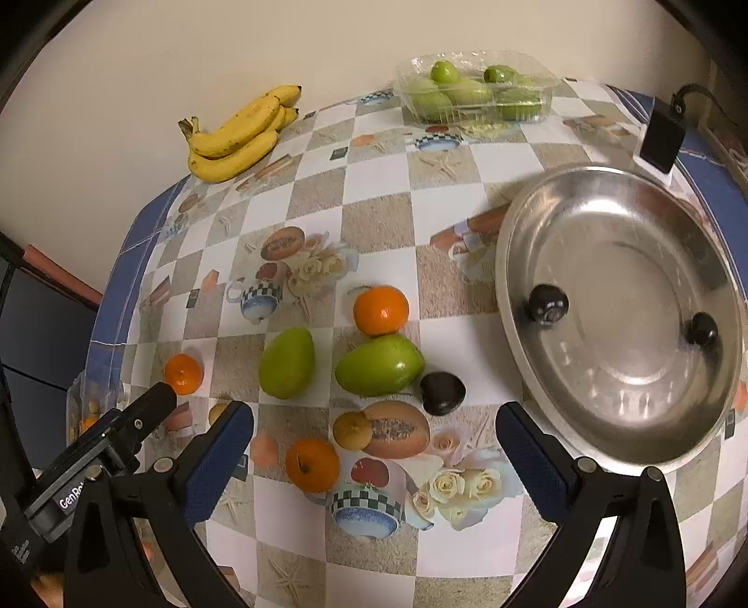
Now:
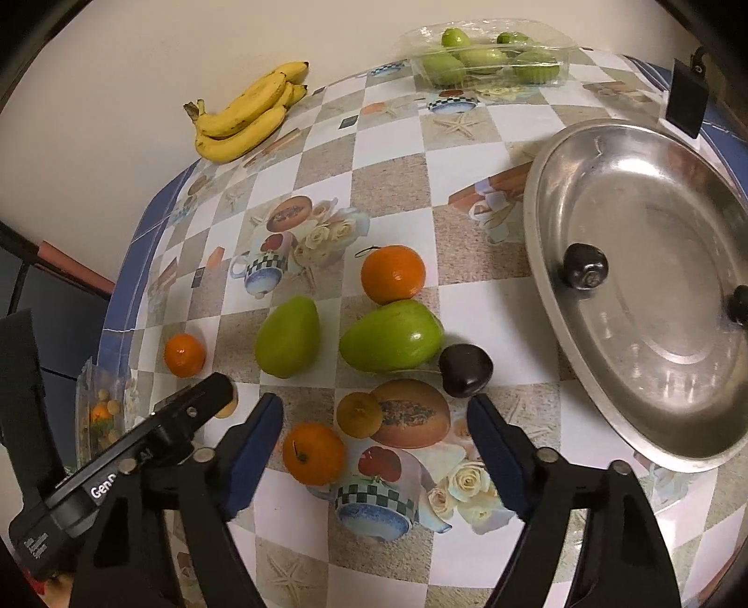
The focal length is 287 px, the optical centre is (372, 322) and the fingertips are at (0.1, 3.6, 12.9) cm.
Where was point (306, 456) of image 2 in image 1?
[308, 467]
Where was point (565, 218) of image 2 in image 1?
[534, 258]
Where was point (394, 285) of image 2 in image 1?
[382, 322]
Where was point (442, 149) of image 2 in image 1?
[427, 189]
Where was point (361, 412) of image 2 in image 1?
[354, 429]
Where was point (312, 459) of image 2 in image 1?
[313, 470]
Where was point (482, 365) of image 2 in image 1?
[456, 389]
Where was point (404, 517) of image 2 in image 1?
[392, 518]
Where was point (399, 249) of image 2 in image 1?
[386, 289]
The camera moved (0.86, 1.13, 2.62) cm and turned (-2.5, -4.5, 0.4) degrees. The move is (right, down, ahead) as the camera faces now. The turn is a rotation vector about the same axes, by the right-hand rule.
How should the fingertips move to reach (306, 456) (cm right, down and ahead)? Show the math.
Match in image 1: (308, 467)
Lens distortion: large, but it mostly cancels out here
With the camera's turn undone = (308, 467) rotated by (2.5, 4.5, -0.4) degrees = (333, 450)
Disparity in x = 333 - 306 = 27 px
Pixels from centre = 333 - 372 = -39 px
Depth = (focal length * move right - pixels from centre * move ahead) / disparity = (287 * 0.86 - (-39) * 2.62) / 27 = (246.82 - (-102.18)) / 27 = 349 / 27 = 12.9 cm
Right of the camera: about -3.3 cm
Down from the camera: about 6.7 cm
Offset = (right, down, depth) - fingertips = (-3.3, 6.7, 12.9) - (0.1, 3.6, 12.9) = (-3.4, 3.1, 0.0) cm
Would closing now pinch that exact spot? no
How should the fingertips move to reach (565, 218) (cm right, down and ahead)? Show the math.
Match in image 1: (534, 258)
Lens distortion: too large to triangulate
Depth: about 14.0 cm
Right of the camera: about 12.0 cm
Down from the camera: about -6.4 cm
Offset = (right, down, depth) - fingertips = (12.0, -6.4, 14.0) - (0.1, 3.6, 12.9) = (11.9, -10.0, 1.1) cm
Would closing now pinch that exact spot? no
